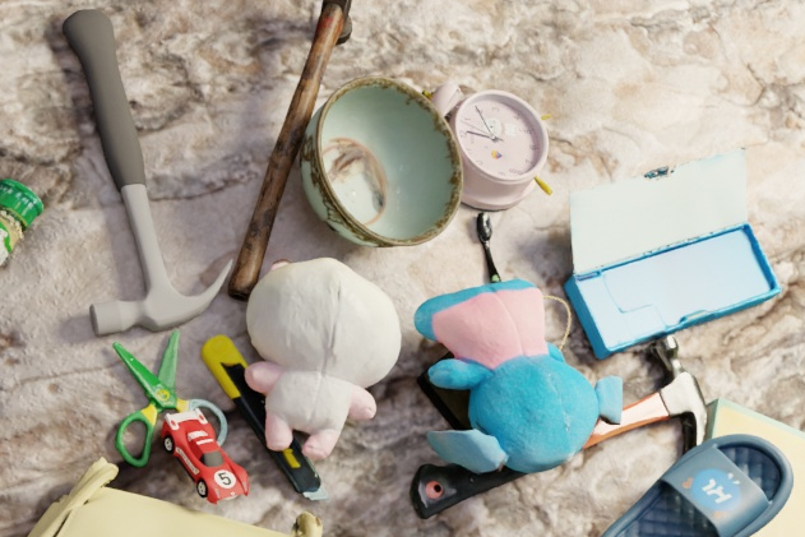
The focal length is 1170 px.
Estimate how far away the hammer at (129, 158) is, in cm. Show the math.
Edge pixels: (92, 8), (121, 333)
True span across the view: about 29.0 cm
Span in the image = sqrt((121 - 92)^2 + (333 - 8)^2) = 326 px
Distance = focal length * true span / span in the image = 1170 * 29.0 / 326 = 104.1 cm
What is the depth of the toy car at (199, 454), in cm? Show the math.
Edge pixels: (175, 412), (229, 500)
True span across the view: about 8.5 cm
Span in the image = sqrt((229 - 175)^2 + (500 - 412)^2) = 103 px
Distance = focal length * true span / span in the image = 1170 * 8.5 / 103 = 96.6 cm
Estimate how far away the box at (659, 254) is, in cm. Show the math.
Edge pixels: (565, 290), (756, 237)
True span across the view: about 20.9 cm
Span in the image = sqrt((756 - 565)^2 + (290 - 237)^2) = 198 px
Distance = focal length * true span / span in the image = 1170 * 20.9 / 198 = 123.5 cm
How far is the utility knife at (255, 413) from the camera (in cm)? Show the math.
Edge pixels: (209, 339), (318, 500)
True span across the view: about 17.0 cm
Span in the image = sqrt((318 - 209)^2 + (500 - 339)^2) = 194 px
Distance = focal length * true span / span in the image = 1170 * 17.0 / 194 = 102.5 cm
